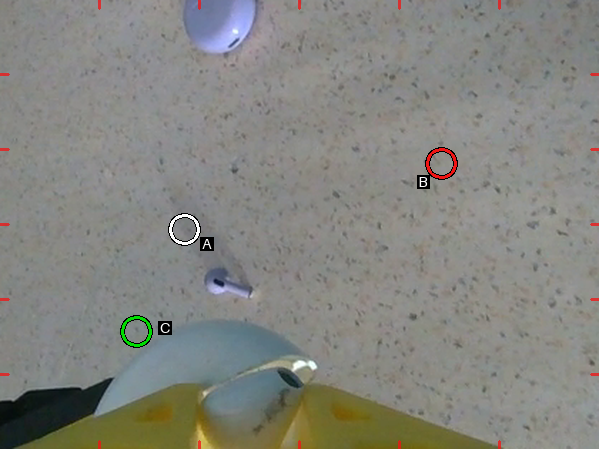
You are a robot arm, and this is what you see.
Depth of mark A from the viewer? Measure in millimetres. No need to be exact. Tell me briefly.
Close to 365 mm.
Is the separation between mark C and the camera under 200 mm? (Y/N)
N.
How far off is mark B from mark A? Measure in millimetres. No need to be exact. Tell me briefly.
Estimated: 173 mm.
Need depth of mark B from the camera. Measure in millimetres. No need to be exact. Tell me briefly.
Somewhere near 275 mm.
